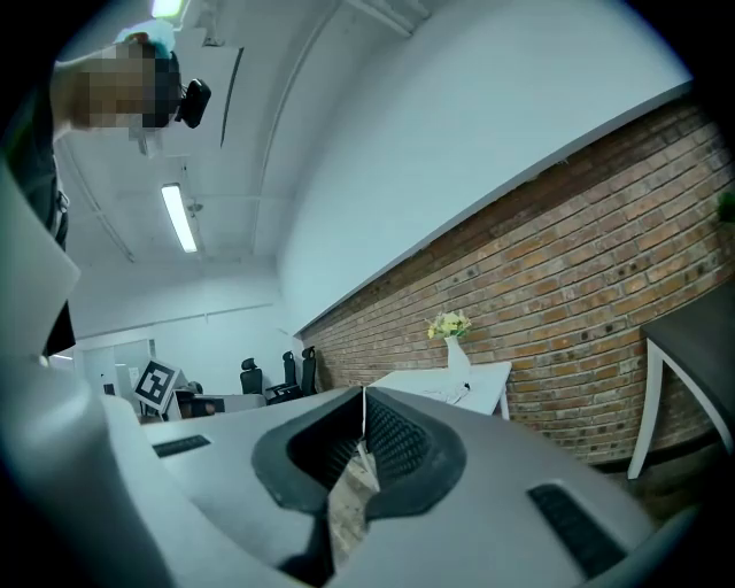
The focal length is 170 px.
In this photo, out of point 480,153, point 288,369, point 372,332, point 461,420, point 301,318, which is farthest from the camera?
point 288,369

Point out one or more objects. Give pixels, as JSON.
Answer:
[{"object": "table", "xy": [449, 384]}]

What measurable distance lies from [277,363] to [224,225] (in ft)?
7.75

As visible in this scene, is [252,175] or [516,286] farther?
[252,175]

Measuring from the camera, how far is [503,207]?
1.882 ft

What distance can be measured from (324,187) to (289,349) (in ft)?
8.58

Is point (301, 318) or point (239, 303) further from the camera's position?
point (239, 303)

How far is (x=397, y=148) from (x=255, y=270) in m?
3.19

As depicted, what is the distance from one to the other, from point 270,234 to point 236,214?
2.245 ft

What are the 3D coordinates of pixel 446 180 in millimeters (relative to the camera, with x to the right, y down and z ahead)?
(332, -497, 623)

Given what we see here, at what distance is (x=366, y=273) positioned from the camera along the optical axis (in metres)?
1.11

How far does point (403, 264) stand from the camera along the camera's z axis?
1.05 meters

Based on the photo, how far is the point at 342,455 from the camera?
7.9 centimetres

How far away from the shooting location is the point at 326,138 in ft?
4.17

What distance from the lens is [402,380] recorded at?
3.149 ft

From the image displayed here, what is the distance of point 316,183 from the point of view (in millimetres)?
1517

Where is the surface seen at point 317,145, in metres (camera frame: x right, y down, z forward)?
(-0.522, -1.574, 1.420)

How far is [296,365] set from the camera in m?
2.67
